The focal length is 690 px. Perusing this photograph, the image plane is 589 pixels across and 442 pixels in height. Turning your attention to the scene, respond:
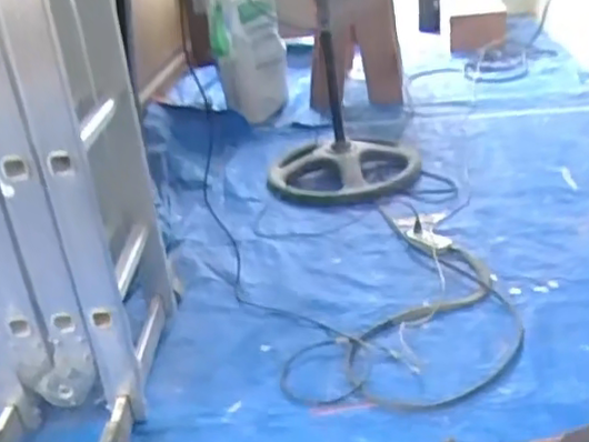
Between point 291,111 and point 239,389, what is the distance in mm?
1619

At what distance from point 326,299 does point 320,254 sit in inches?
7.97

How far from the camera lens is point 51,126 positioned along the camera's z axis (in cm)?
101.7

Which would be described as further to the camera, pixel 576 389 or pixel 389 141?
pixel 389 141

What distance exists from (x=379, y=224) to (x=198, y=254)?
0.494m

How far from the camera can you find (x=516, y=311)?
1.476 m

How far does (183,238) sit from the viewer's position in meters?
1.906

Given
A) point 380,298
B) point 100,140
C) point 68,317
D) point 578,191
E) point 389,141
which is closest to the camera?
point 68,317

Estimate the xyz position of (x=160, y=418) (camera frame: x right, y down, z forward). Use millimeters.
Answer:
(-248, 367, 1306)

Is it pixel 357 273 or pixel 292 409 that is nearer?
pixel 292 409

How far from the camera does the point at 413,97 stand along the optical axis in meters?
2.794

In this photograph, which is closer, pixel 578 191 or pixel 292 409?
pixel 292 409

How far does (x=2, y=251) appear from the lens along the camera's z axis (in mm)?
1114

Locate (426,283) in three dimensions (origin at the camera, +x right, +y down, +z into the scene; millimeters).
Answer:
(311, 148, 1624)

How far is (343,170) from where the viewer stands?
7.098 ft

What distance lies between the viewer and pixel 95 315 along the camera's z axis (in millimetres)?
1173

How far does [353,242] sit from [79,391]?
822mm

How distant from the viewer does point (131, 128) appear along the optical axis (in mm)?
1406

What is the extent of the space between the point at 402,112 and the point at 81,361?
1.801m

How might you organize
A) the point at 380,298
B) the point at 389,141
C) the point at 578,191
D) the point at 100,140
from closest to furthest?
1. the point at 100,140
2. the point at 380,298
3. the point at 578,191
4. the point at 389,141

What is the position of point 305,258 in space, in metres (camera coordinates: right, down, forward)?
(0.028, 0.096, 1.794)

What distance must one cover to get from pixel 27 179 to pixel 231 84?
5.647ft

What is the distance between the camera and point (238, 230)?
1.915m
